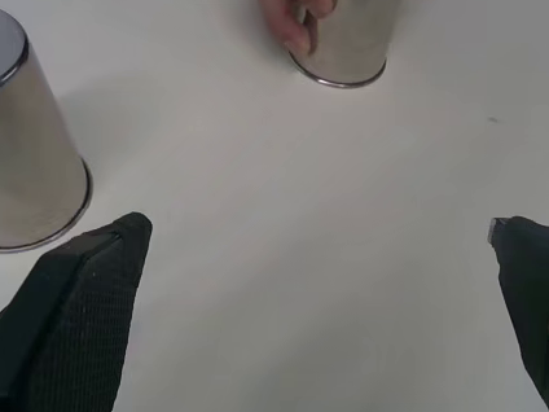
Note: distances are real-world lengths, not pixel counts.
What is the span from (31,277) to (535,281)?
0.253 feet

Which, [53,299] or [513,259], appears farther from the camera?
[513,259]

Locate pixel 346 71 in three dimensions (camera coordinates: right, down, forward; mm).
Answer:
(39, -73, 277)

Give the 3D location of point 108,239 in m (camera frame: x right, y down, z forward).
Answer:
(-0.028, 0.005, 0.085)

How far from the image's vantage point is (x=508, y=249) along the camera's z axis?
0.094m

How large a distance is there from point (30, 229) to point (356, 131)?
6.27 inches

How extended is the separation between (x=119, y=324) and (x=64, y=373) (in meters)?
0.021

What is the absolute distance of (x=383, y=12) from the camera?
25.8cm

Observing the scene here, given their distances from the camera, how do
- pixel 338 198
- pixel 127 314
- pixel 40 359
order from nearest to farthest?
pixel 40 359 < pixel 127 314 < pixel 338 198

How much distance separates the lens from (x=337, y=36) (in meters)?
0.264

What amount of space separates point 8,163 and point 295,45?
0.510ft

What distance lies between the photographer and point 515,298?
9.0 cm

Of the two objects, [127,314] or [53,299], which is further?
[127,314]

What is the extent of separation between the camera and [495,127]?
27.4 cm

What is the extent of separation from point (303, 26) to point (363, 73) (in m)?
0.042

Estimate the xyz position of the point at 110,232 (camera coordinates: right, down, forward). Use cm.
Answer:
(-2.8, 0.5, 8.9)

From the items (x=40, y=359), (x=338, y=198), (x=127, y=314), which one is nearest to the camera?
(x=40, y=359)

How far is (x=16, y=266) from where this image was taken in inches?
8.08

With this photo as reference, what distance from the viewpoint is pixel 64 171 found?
0.202m

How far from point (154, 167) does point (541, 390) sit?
18.9 centimetres

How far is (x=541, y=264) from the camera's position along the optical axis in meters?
0.081

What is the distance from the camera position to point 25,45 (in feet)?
0.538
